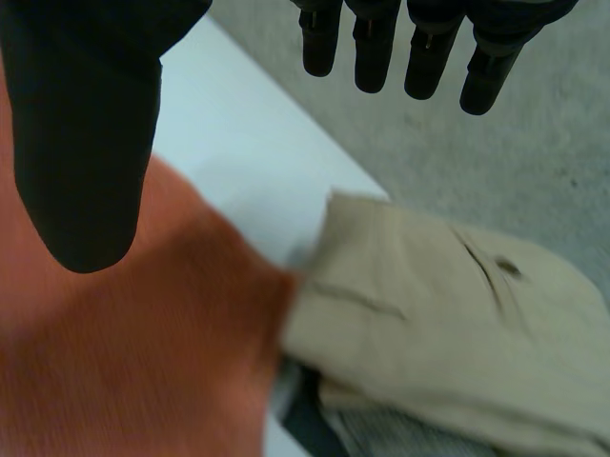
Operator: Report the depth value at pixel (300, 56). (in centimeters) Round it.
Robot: approx. 59 centimeters
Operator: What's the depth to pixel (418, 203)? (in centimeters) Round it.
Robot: approx. 65 centimeters
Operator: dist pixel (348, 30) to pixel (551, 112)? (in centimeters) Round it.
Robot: approx. 31 centimeters
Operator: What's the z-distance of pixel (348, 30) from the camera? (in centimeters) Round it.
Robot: approx. 55 centimeters
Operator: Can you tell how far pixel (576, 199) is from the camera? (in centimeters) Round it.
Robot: approx. 55 centimeters
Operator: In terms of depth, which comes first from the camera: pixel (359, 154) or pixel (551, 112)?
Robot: pixel (551, 112)
